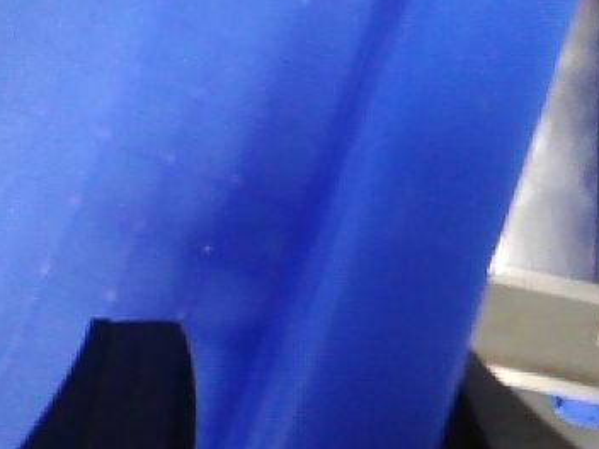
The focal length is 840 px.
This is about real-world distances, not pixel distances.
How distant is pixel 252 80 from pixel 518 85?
6.28 inches

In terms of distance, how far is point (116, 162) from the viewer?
24.2 cm

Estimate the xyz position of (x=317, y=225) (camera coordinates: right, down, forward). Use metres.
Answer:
(0.005, 0.000, 0.252)

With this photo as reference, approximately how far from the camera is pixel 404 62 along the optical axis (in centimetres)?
10.8

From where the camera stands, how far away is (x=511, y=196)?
3.99 inches

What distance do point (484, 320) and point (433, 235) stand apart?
19.4 cm

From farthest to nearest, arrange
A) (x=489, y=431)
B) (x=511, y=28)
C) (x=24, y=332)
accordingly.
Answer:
(x=24, y=332) → (x=511, y=28) → (x=489, y=431)

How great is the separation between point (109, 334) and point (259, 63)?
0.17 meters

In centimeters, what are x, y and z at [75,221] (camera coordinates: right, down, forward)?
(-6.3, -0.1, 23.6)

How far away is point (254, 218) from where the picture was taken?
0.839 ft

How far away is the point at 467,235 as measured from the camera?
0.10 metres

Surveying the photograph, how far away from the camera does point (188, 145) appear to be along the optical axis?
0.25 m

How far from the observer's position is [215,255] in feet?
0.82

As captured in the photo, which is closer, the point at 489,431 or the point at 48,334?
the point at 489,431

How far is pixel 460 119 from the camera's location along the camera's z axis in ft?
0.34

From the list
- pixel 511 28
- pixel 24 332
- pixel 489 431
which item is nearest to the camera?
pixel 489 431

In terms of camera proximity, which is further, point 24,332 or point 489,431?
point 24,332

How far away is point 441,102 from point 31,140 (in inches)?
6.46

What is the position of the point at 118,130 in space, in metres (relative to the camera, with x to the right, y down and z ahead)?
(-0.053, -0.028, 0.244)

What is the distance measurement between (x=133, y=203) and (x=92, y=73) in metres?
0.04

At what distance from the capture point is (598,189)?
1.165 ft

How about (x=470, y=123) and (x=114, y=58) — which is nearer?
(x=470, y=123)
